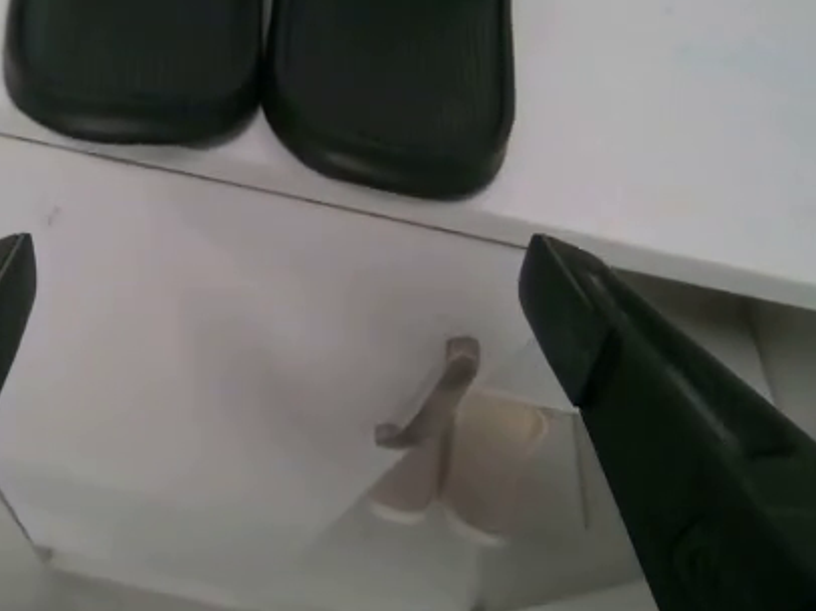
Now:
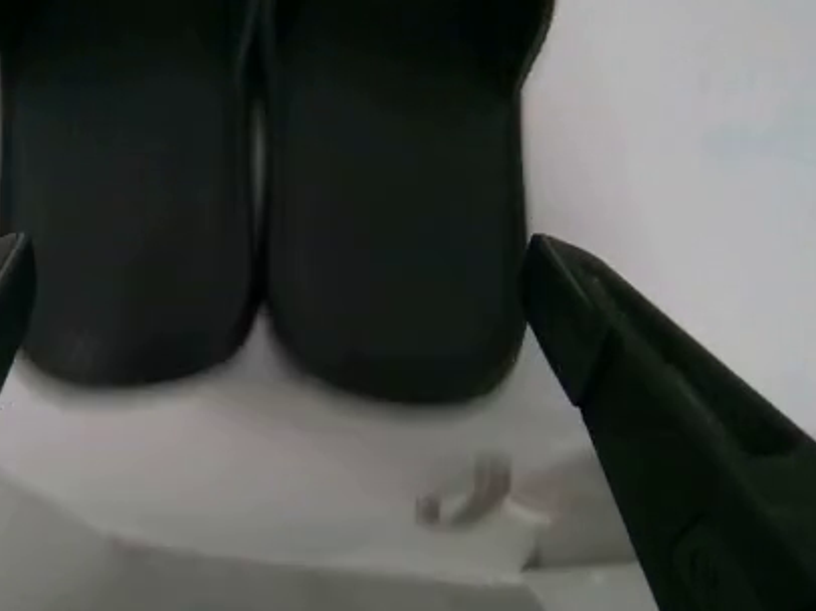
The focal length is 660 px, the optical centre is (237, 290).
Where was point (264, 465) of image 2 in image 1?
[252, 233]
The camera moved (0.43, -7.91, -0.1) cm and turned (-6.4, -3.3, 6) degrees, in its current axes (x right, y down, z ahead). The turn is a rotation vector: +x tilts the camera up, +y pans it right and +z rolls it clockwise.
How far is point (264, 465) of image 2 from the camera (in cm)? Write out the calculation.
In image 1: (252, 233)
Lens distortion: small
Without the rotation = (252, 233) rotated by (6.4, 3.3, -6) degrees = (281, 154)
Shift in y = 154 - 465 = -311 px
Pixels from centre = 154 - 290 = -136 px
Depth = (focal length * move down - pixels from centre * move ahead) / shift = (660 * (-7.91) - (-136) * (-0.1)) / (-311) = (-5220.6 - 13.6) / (-311) = -5234.2 / (-311) = 16.8 cm
